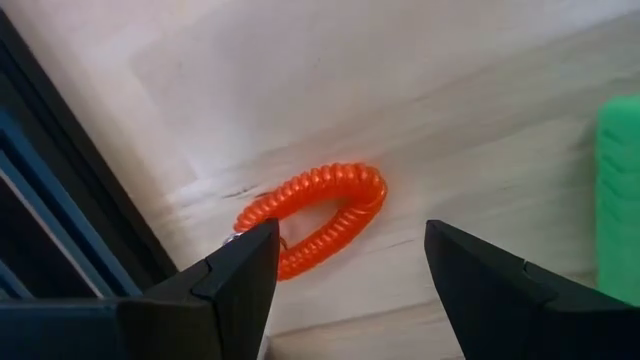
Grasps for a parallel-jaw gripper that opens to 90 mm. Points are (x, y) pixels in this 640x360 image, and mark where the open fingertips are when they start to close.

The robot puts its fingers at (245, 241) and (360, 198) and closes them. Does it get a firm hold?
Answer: No

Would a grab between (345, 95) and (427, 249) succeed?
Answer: No

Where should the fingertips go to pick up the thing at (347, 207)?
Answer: [[264, 154], [359, 265]]

